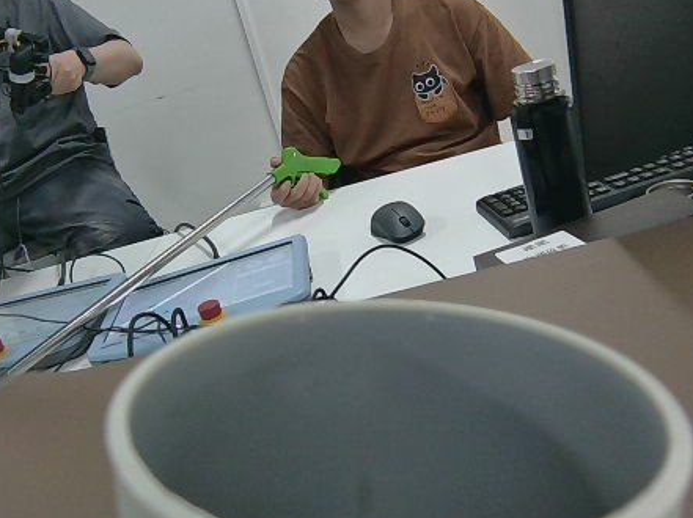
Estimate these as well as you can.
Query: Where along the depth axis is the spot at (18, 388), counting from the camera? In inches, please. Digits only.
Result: 28.0
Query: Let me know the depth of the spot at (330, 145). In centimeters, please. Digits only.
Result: 157.8
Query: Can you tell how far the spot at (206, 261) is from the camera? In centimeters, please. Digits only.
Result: 110.1
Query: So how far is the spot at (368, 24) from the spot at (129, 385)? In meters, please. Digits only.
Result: 1.457
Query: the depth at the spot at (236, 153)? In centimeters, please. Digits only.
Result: 256.8
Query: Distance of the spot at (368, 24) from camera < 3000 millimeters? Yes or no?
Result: Yes.
